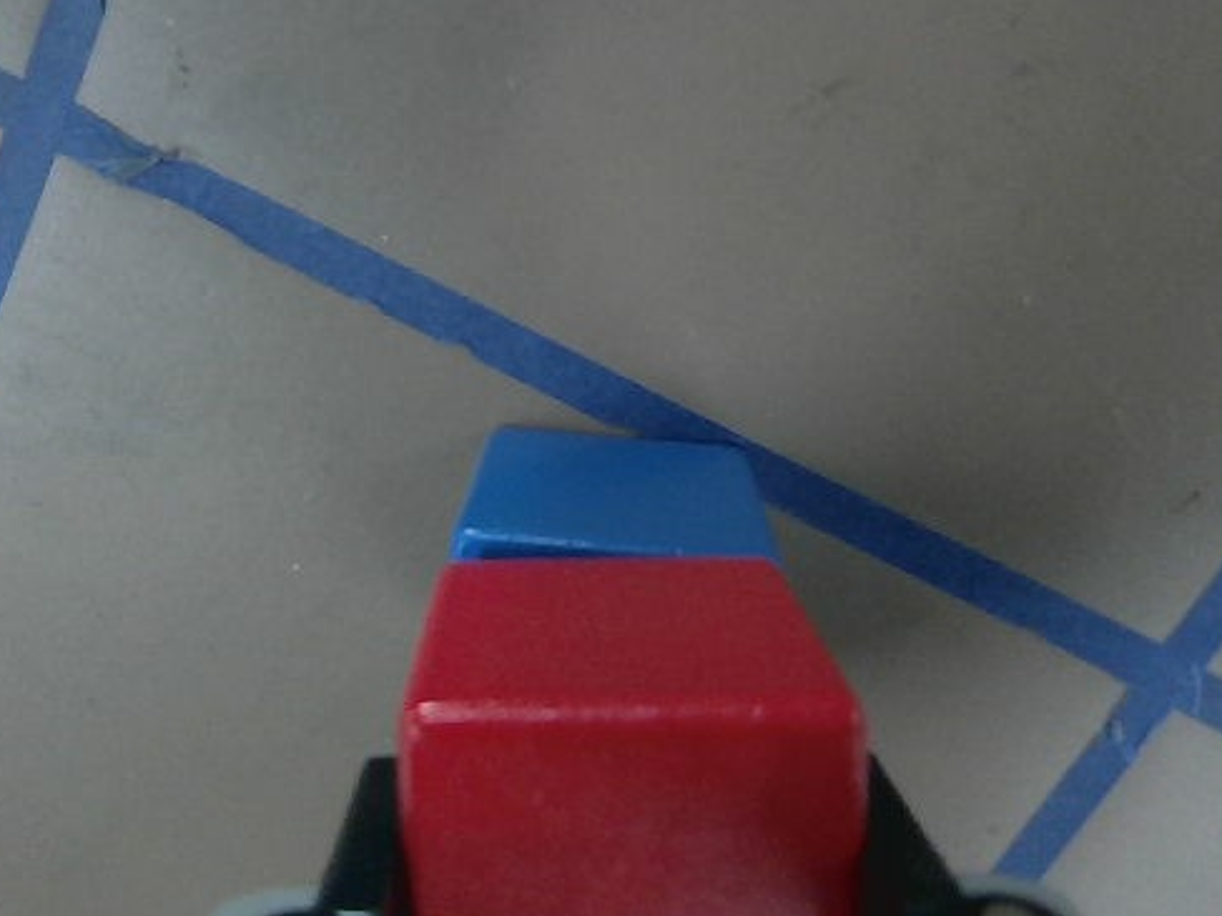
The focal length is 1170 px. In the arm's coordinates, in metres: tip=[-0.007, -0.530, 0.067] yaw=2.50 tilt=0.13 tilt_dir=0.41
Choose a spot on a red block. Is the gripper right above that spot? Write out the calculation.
Red block: pixel (633, 734)
Spot straight below the gripper: (615, 816)
Gap right in the image ≈ 0.002 m
Gap up in the image ≈ 0.027 m
Image right, in the arm's axes = (cos(yaw), sin(yaw)) = (cos(2.50), sin(2.50)) = (-0.801, 0.598)
Image up, in the arm's axes = (-sin(yaw), cos(yaw)) = (-0.598, -0.801)
Move = gap right · image right + gap up · image up = 0.002 · (-0.801, 0.598) + 0.027 · (-0.598, -0.801) = (-0.018, -0.020) m
Goal = tip + move = (-0.007, -0.530) + (-0.018, -0.020) = (-0.025, -0.550) m
Length of the move = √((-0.018)² + (-0.020)²) = 0.027 m
Lined up (within 0.02 m)? 0.027 ≥ 0.02, so no
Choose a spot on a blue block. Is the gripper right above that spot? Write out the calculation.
Blue block: pixel (555, 495)
Spot straight below the gripper: (615, 816)
Gap right in the image ≈ -0.009 m
Gap up in the image ≈ 0.034 m
Image right, in the arm's axes = (cos(yaw), sin(yaw)) = (cos(2.50), sin(2.50)) = (-0.801, 0.598)
Image up, in the arm's axes = (-sin(yaw), cos(yaw)) = (-0.598, -0.801)
Move = gap right · image right + gap up · image up = -0.009 · (-0.801, 0.598) + 0.034 · (-0.598, -0.801) = (-0.013, -0.033) m
Goal = tip + move = (-0.007, -0.530) + (-0.013, -0.033) = (-0.020, -0.563) m
Length of the move = √((-0.013)² + (-0.033)²) = 0.035 m
Lined up (within 0.02 m)? 0.035 ≥ 0.02, so no
